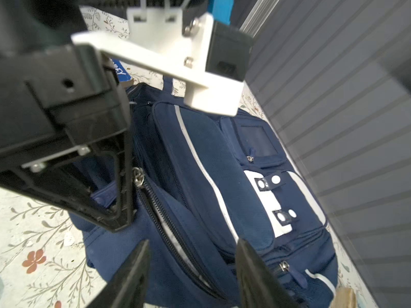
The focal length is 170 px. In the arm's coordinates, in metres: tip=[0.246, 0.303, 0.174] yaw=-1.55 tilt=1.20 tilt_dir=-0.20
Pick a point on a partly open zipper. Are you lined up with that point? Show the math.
Partly open zipper: pixel (170, 234)
Going straight down, the gripper lands at: (159, 262)
Offset right in the picture ≈ 0.001 m
Offset up in the picture ≈ 0.015 m
Picture right, in the arm's axes = (cos(yaw), sin(yaw)) = (cos(-1.55), sin(-1.55)) = (0.021, -1.000)
Picture up, in the arm's axes = (-sin(yaw), cos(yaw)) = (1.000, 0.021)
Move = offset right × picture right + offset up × picture up = 0.001 × (0.021, -1.000) + 0.015 × (1.000, 0.021) = (0.015, -0.001) m
Target = tip + move = (0.246, 0.303) + (0.015, -0.001) = (0.261, 0.302) m
Length of the move = √(0.015² + (-0.001)²) = 0.015 m
Lined up (within 0.02 m)? 0.015 < 0.02, so yes
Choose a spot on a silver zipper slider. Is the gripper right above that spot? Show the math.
Silver zipper slider: pixel (138, 177)
Going straight down, the gripper lands at: (159, 262)
Offset right in the picture ≈ -0.033 m
Offset up in the picture ≈ 0.043 m
Picture right, in the arm's axes = (cos(yaw), sin(yaw)) = (cos(-1.55), sin(-1.55)) = (0.021, -1.000)
Picture up, in the arm's axes = (-sin(yaw), cos(yaw)) = (1.000, 0.021)
Move = offset right × picture right + offset up × picture up = -0.033 × (0.021, -1.000) + 0.043 × (1.000, 0.021) = (0.042, 0.034) m
Target = tip + move = (0.246, 0.303) + (0.042, 0.034) = (0.288, 0.337) m
Length of the move = √(0.042² + 0.034²) = 0.054 m
Lined up (within 0.02 m)? 0.054 ≥ 0.02, so no
